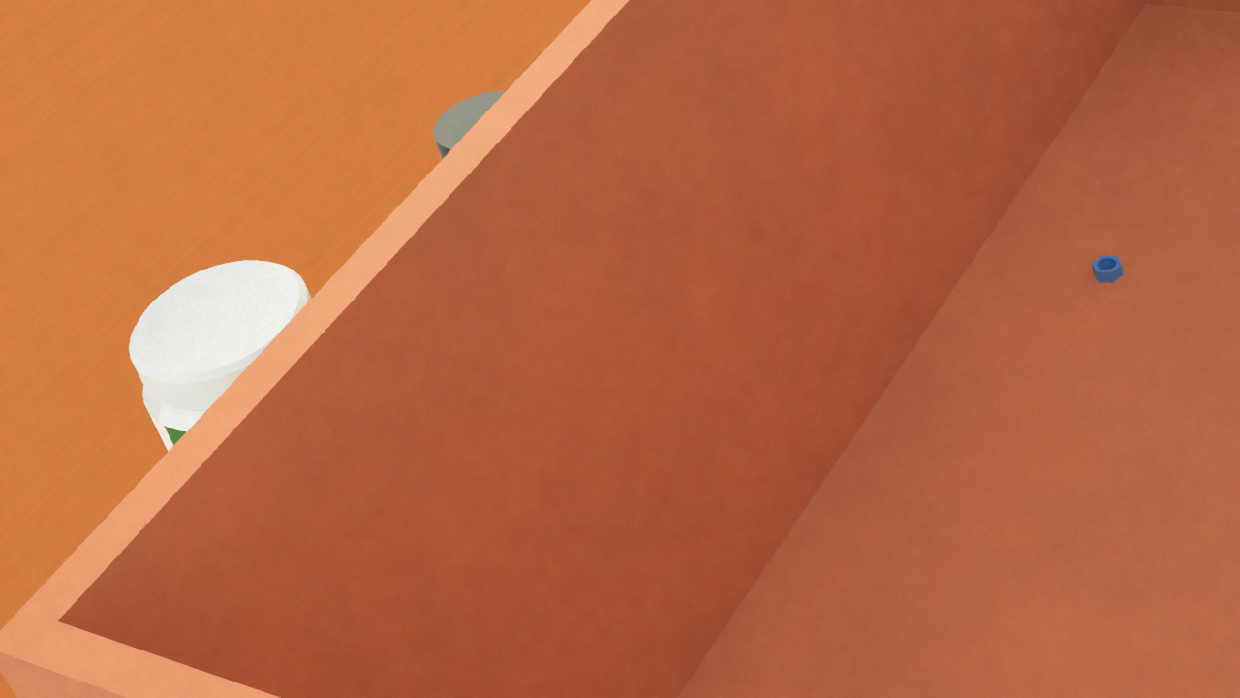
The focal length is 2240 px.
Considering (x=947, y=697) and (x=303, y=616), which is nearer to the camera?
(x=303, y=616)

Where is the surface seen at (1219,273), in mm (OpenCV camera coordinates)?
(216, -27, 807)

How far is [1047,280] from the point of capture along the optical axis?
0.828 metres

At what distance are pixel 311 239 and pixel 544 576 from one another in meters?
0.683

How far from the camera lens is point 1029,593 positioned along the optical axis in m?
0.713

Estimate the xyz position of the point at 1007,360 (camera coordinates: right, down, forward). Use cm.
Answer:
(13.8, 0.4, 80.0)

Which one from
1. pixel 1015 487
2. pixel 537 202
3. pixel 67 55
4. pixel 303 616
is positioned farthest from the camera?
pixel 67 55

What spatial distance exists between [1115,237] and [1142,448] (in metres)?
0.116

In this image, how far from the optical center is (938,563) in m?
0.732

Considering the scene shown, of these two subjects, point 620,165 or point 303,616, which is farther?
point 620,165

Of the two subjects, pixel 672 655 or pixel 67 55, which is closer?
pixel 672 655

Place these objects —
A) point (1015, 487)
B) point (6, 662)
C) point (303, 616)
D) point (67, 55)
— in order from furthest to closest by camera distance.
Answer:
point (67, 55)
point (1015, 487)
point (303, 616)
point (6, 662)

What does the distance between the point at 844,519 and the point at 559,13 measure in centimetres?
73.5

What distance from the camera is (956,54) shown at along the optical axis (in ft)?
2.640

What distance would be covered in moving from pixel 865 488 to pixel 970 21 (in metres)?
0.176

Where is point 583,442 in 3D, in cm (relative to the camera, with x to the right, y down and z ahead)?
(-1.0, 2.7, 64.4)

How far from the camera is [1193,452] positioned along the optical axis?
2.436 ft

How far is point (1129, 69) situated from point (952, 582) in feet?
0.946

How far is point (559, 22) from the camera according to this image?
1.434 m

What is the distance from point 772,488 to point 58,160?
0.530 meters

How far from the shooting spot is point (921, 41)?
780 millimetres

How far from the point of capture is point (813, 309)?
2.451ft

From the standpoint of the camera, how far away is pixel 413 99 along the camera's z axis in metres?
1.337
